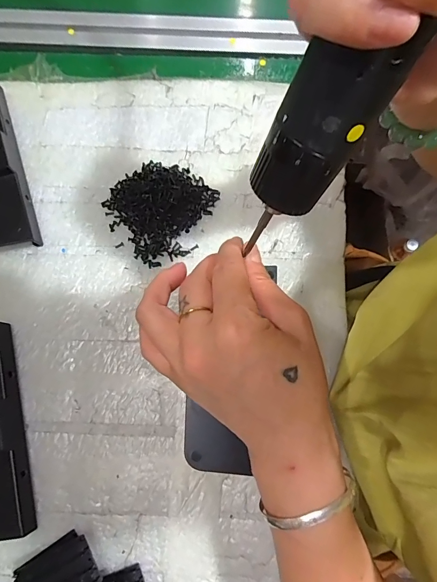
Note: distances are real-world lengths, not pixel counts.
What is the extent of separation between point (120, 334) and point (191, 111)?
0.22 meters

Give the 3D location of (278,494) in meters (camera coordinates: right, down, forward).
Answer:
(0.032, 0.110, 0.182)

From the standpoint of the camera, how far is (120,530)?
26.6 cm

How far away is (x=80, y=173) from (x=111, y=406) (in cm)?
21.6

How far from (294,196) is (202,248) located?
176 millimetres

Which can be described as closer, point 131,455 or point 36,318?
point 131,455

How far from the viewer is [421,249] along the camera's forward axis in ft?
1.02

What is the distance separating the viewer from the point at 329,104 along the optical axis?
0.420ft

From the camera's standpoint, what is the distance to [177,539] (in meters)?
0.26

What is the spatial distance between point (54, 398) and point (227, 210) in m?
0.22

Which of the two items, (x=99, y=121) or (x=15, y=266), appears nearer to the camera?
(x=15, y=266)

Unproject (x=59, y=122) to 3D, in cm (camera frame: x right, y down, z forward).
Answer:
(-15.2, -15.9, 35.9)

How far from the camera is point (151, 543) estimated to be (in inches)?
10.38

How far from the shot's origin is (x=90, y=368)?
11.75 inches

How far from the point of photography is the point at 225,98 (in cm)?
36.6

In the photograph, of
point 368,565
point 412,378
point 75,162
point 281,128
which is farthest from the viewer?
point 75,162

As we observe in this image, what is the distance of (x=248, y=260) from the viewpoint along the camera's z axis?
0.21 meters

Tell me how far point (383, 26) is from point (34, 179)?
0.33 m

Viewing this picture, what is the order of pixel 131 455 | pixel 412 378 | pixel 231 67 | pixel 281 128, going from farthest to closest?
pixel 231 67 > pixel 131 455 > pixel 412 378 > pixel 281 128

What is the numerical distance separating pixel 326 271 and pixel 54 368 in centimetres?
25.2

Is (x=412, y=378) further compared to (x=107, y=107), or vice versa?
(x=107, y=107)

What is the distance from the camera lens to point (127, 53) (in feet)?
1.28

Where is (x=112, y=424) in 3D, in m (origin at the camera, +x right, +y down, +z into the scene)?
(-0.088, 0.112, 0.287)
